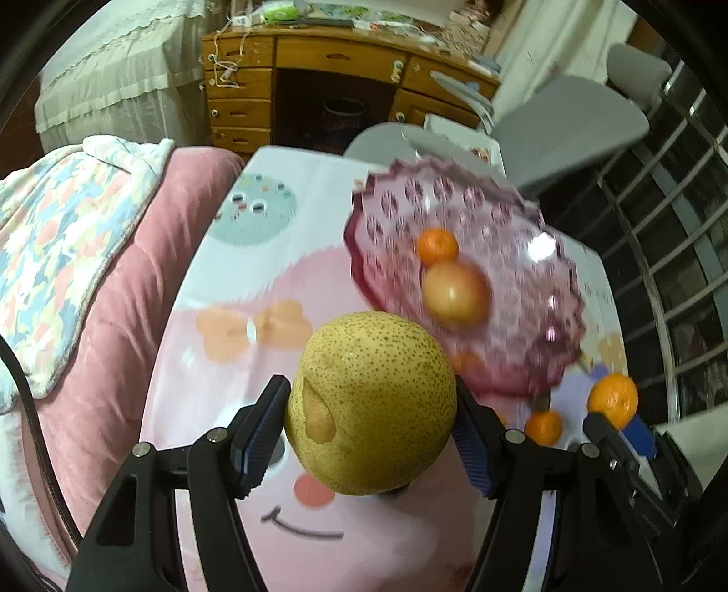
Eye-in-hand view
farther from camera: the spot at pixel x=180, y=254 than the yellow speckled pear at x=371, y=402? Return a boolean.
True

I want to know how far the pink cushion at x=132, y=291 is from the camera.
It's 36.0 cm away.

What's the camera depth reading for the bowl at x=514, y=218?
31.3 cm, roughly.

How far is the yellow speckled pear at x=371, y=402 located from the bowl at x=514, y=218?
Looks like 33.6 cm.

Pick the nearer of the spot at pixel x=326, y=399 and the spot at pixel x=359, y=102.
Going with the spot at pixel x=326, y=399.

